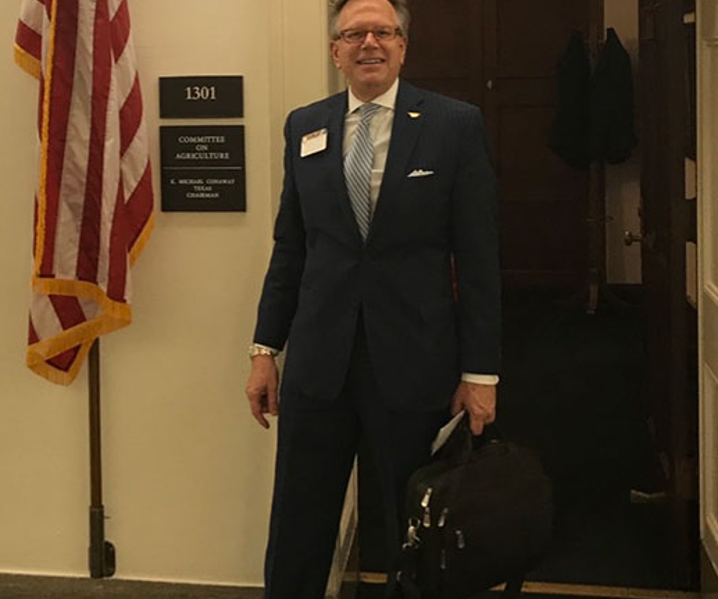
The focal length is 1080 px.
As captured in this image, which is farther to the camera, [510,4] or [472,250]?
[510,4]

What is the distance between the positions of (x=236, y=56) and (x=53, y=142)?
467 millimetres

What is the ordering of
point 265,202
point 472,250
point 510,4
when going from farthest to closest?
1. point 510,4
2. point 265,202
3. point 472,250

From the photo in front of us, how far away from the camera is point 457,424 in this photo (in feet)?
7.00

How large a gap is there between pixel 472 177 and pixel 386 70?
0.88 ft

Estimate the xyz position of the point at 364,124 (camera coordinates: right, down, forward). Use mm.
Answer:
(11, -348, 2152)

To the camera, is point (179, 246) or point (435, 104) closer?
point (435, 104)

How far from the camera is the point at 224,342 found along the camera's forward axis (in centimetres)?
261

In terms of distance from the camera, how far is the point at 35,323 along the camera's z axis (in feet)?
8.30

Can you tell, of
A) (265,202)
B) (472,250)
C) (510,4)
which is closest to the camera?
(472,250)

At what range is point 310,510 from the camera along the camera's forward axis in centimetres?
228

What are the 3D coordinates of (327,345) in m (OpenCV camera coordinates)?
(-0.06, 0.09, 2.15)

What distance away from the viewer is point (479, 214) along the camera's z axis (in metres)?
2.11

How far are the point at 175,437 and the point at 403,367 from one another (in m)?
0.78

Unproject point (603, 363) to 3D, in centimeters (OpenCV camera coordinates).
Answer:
(132, 35, 583)

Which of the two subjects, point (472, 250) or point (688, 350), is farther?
point (688, 350)

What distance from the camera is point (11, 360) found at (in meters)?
2.69

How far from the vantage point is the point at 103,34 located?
242 cm

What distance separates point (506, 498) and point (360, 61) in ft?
2.91

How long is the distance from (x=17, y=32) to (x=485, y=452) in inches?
56.4

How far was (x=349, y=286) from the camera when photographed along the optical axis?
2128 mm

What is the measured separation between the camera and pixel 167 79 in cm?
256

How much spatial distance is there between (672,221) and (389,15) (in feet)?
3.85
